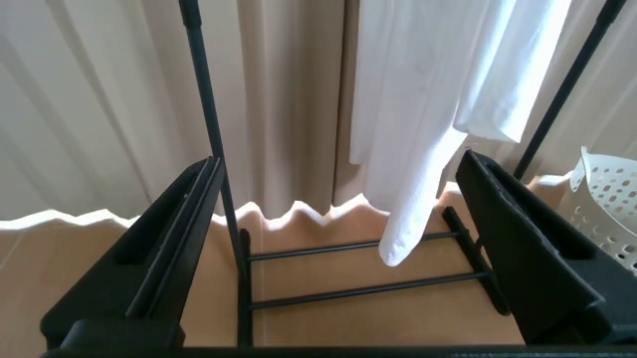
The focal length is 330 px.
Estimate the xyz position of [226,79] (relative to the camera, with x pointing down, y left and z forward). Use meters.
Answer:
(-0.262, 0.233, 0.849)

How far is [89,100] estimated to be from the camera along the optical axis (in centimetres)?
91.4

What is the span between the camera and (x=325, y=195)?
45.56 inches

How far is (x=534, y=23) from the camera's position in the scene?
34.8 cm

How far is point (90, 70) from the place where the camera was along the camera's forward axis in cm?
85.5

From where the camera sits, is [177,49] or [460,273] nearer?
[177,49]

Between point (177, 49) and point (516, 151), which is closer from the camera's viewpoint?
point (177, 49)

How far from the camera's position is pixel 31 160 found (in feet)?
3.413

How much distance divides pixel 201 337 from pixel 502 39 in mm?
930

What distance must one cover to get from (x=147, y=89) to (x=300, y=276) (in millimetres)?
710

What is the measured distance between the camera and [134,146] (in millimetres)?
1024

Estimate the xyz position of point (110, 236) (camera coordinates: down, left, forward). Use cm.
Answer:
(20.8, 73.5, 115.7)

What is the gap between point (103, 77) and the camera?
0.868 metres

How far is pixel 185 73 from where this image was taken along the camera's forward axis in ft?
2.799

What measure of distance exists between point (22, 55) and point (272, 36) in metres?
0.642

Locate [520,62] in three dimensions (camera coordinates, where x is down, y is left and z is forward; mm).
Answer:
(-136, -239, 374)

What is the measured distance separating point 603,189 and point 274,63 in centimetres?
111.3

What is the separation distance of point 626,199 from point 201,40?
51.37 inches

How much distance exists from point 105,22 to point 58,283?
2.589 feet

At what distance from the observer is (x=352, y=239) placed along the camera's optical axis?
115.3 centimetres
